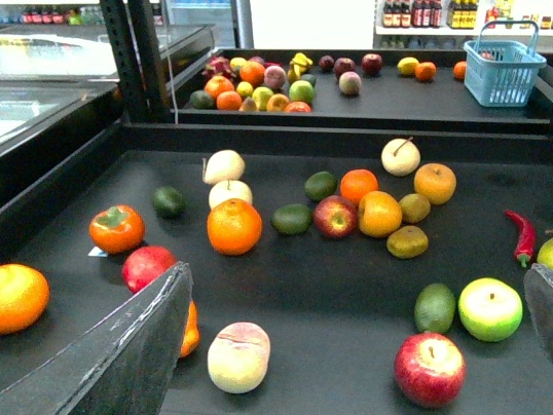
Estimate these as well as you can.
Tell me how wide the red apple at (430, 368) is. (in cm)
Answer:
8 centimetres.
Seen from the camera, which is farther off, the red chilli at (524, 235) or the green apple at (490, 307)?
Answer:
The red chilli.
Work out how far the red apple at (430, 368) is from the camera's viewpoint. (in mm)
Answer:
478 millimetres.
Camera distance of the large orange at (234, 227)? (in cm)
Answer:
69 centimetres.
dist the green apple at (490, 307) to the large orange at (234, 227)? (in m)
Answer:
0.41 metres.
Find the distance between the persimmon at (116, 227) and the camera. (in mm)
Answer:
701 millimetres.
